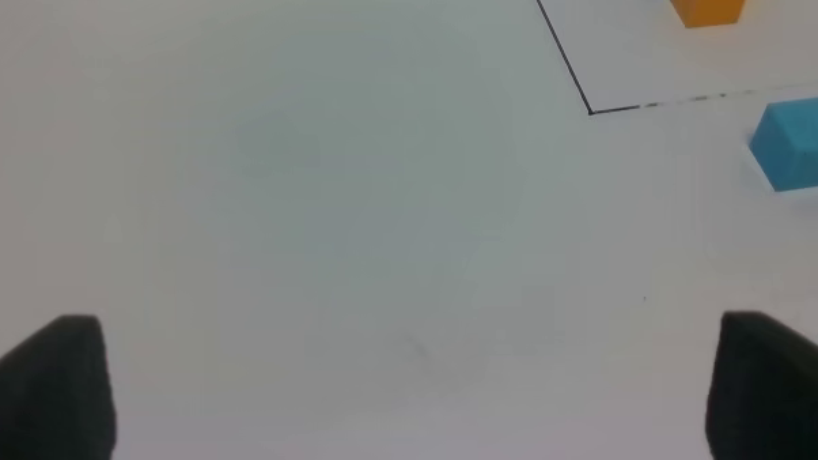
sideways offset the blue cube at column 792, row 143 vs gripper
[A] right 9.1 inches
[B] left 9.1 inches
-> [A] right 9.1 inches
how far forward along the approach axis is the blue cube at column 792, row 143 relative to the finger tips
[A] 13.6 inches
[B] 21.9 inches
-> [A] 13.6 inches
